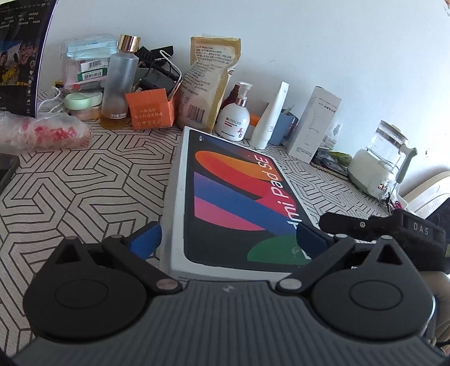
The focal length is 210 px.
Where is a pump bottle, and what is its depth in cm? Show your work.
Location: (233, 118)
Endpoints: (225, 106), (250, 116)
Size in pixels = √((250 − 225)² + (116 − 106)²) = 27 px
Real size ≈ 6.6 cm
Depth = focal length × real size ÷ size in pixels = 210 × 6.6 ÷ 27 = 51.3 cm
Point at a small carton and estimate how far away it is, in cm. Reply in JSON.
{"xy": [150, 110], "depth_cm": 36.9}
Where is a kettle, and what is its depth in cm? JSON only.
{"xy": [380, 163], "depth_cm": 53.0}
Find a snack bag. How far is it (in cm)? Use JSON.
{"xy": [208, 84], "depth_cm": 38.7}
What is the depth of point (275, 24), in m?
0.477
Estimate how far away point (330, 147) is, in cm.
67.0
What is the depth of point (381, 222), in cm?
12.8
